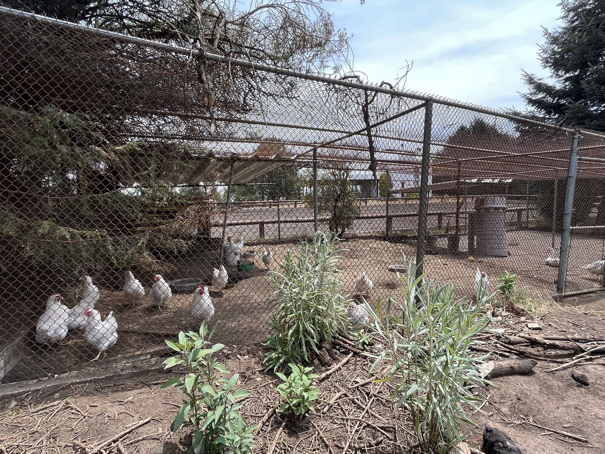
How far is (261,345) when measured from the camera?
9.09ft

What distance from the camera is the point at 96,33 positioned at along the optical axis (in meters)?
2.04

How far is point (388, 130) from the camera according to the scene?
12.5 feet

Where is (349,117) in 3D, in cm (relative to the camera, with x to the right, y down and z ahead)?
(51, -117, 339)

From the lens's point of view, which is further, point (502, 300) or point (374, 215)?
point (374, 215)

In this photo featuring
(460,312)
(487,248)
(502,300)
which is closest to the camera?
(460,312)

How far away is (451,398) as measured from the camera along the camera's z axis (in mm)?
1467

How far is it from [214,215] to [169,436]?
2984 millimetres

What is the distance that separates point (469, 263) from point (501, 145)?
7.78 feet

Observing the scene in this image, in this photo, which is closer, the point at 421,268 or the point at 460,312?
the point at 460,312

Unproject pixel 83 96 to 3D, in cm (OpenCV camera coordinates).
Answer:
(-183, -110, 266)

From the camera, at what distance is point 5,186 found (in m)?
2.43

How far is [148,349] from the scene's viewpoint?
2790 millimetres

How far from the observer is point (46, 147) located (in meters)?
2.38

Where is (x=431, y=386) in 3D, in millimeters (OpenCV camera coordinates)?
(604, 746, 1490)

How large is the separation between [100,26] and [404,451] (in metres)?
5.14

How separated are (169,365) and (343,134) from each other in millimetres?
3387

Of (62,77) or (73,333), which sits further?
(73,333)

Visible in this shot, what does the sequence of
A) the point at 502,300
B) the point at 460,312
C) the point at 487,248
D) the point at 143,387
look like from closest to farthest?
the point at 460,312, the point at 143,387, the point at 502,300, the point at 487,248

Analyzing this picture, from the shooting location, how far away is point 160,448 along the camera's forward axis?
1.69m

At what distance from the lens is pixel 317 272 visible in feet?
8.33

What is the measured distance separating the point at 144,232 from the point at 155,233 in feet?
0.48

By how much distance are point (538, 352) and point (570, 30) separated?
57.8 feet
